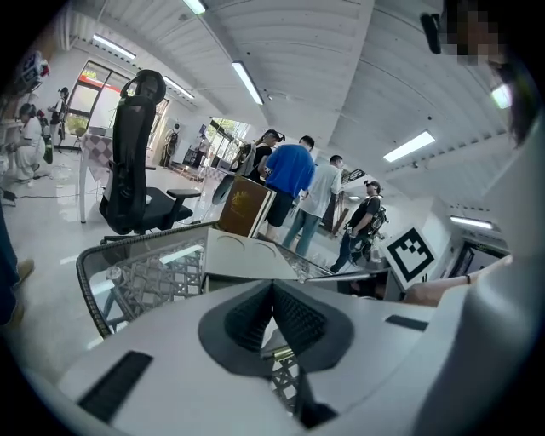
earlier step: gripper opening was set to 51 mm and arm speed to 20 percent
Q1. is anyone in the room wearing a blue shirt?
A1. yes, one person is

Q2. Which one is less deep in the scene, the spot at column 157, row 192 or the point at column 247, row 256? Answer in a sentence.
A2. The point at column 247, row 256 is closest.

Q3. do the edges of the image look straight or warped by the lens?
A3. warped, like a fisheye lens

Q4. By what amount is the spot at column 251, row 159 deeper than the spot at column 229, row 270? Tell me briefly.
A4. 45.2 inches, approximately.

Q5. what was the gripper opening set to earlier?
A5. 51 mm

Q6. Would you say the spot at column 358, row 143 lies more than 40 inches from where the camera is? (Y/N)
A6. Y

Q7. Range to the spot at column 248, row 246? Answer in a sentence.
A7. The depth is 14.8 inches.

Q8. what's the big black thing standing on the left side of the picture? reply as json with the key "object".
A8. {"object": "office chair"}

